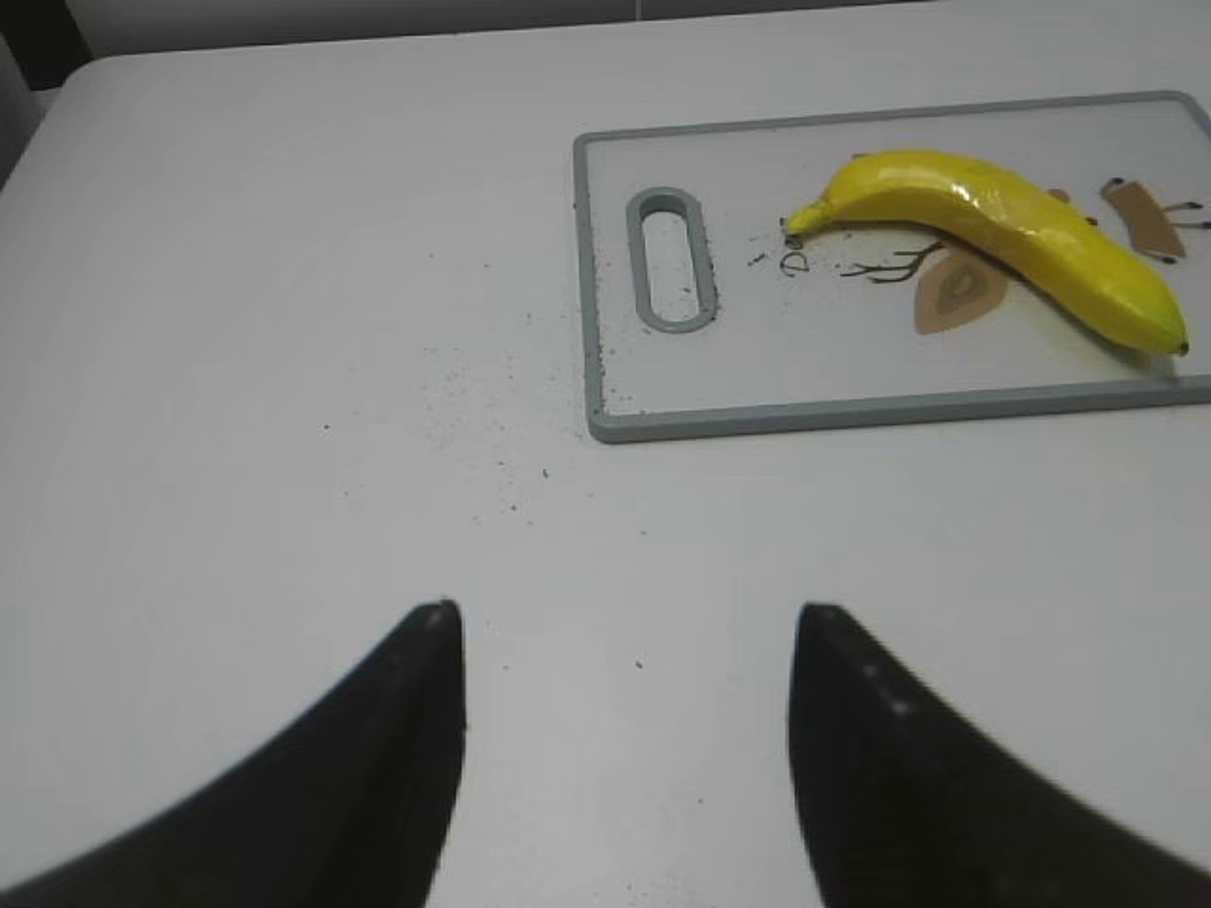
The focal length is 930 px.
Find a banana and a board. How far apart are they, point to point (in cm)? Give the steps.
Banana: pixel (1003, 229), depth ≈ 43.8 cm
Board: pixel (757, 407), depth ≈ 41.8 cm
Difference across the image ≈ 14.5 cm
Depth difference = 43.8 - 41.8 = 2.0 cm
Straight-line distance = √(difference across the image² + depth difference²) = √(14.5² + 2.0²) = 14.6 cm
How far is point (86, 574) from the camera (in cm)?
39.4
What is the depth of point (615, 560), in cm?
37.8
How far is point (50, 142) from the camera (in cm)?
60.6
